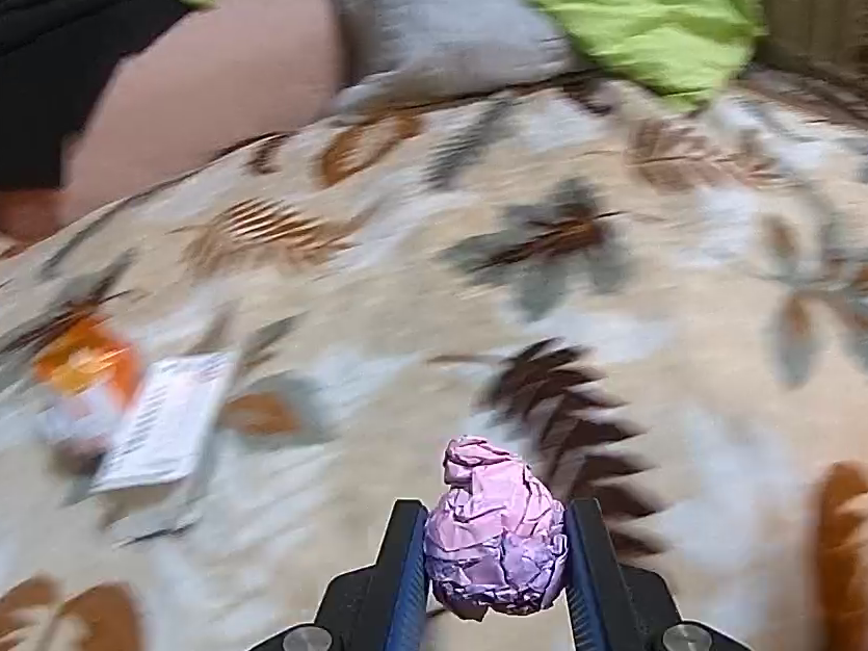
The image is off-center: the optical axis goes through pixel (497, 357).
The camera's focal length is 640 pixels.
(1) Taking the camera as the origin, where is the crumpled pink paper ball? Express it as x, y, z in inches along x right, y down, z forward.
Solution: 0.0, 1.3, 4.1
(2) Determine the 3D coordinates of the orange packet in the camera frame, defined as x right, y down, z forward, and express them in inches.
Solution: -7.9, 0.3, 10.5
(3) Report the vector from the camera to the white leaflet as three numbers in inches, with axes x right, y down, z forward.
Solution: -6.1, 1.3, 10.7
